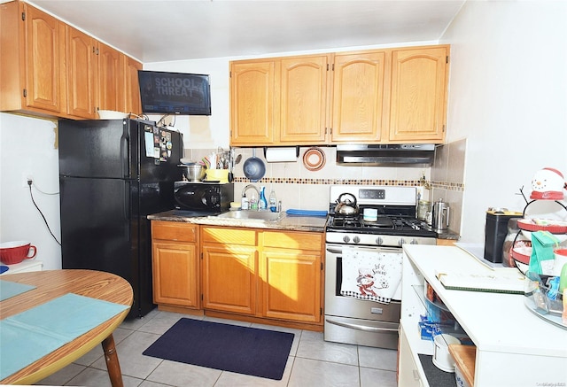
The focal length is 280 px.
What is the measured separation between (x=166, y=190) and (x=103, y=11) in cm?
146

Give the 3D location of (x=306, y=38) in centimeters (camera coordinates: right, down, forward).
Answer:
(20, -134, 241)

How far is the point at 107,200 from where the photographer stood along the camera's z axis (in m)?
2.27

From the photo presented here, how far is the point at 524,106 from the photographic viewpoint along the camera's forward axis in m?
1.21

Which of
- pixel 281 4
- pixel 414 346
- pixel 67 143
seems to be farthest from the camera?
pixel 67 143

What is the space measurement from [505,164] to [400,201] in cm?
120

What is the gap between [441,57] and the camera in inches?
85.6

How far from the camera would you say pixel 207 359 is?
75.3 inches

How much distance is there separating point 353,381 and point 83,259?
2316 millimetres

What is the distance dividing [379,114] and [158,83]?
205 cm

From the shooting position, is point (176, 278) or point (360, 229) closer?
point (360, 229)

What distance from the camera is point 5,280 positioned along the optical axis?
126 centimetres

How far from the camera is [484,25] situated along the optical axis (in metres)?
1.60

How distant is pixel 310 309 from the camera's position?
7.11 feet

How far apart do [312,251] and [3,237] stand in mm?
2320

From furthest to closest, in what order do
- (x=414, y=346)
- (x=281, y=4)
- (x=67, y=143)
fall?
(x=67, y=143) → (x=281, y=4) → (x=414, y=346)

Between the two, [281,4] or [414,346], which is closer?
[414,346]

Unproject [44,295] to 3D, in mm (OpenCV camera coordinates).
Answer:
(-974, 416, 1136)

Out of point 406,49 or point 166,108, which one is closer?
point 406,49

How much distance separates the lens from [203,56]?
2.83 metres

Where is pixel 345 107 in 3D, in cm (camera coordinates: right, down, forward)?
(52, -72, 234)

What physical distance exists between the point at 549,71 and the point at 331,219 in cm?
160

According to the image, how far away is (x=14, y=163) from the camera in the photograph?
2113 millimetres
